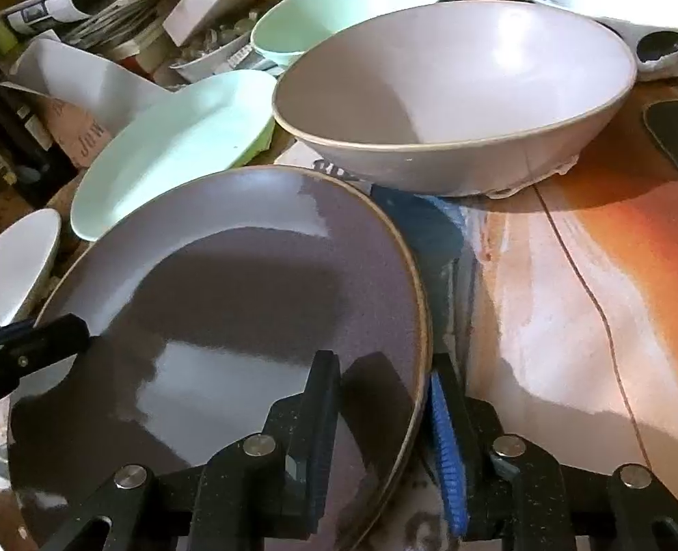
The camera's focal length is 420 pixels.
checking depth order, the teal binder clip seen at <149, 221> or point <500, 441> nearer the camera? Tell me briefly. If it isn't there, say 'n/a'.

n/a

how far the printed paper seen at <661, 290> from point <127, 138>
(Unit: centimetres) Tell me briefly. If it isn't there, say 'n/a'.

It's about 39.3 cm.

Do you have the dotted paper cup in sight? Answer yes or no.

No

